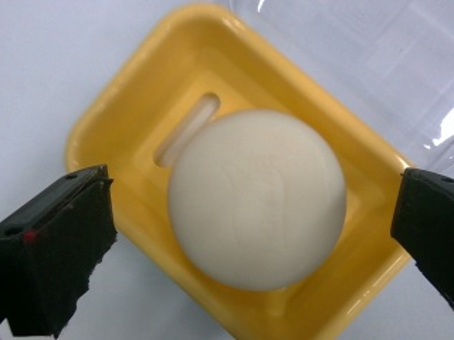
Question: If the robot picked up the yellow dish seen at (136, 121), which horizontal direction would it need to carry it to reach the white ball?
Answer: Right.

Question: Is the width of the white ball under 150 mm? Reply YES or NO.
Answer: YES.

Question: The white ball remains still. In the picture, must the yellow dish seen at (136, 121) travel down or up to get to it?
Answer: Down.

